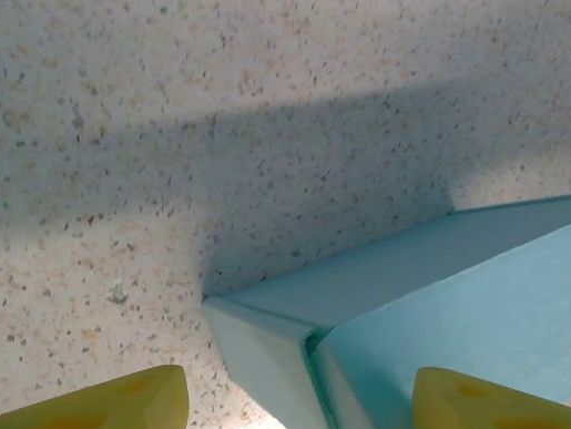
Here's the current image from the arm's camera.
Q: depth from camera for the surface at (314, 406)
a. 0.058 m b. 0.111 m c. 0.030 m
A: b
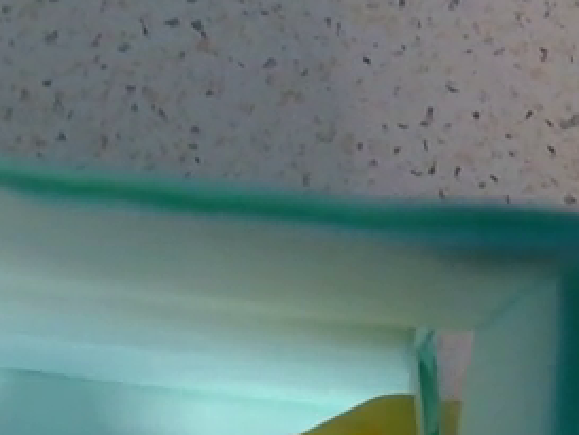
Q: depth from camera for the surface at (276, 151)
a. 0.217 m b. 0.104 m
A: a
